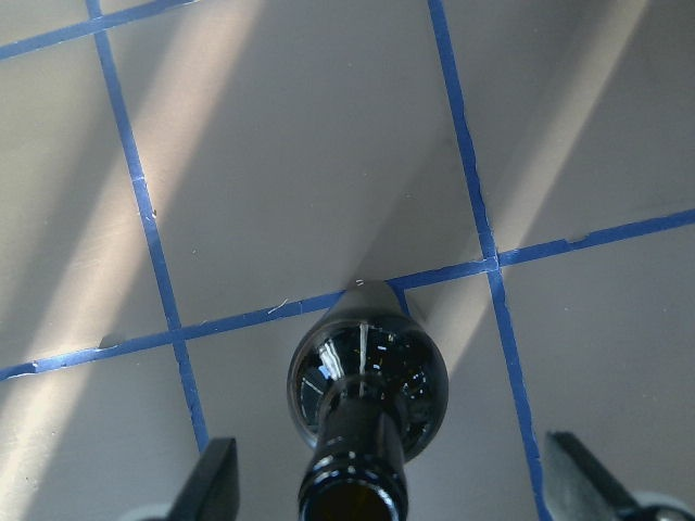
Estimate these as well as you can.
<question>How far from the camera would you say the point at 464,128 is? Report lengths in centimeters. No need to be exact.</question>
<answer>36 cm, roughly.</answer>
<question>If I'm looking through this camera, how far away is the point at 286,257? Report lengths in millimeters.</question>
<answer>371 mm or so.</answer>
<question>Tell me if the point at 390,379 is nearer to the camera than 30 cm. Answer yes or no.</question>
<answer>Yes</answer>
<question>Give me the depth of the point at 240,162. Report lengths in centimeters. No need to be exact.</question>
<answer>37 cm.</answer>
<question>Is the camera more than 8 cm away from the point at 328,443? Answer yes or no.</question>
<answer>Yes</answer>
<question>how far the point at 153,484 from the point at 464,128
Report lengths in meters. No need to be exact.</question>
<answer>~0.36 m</answer>
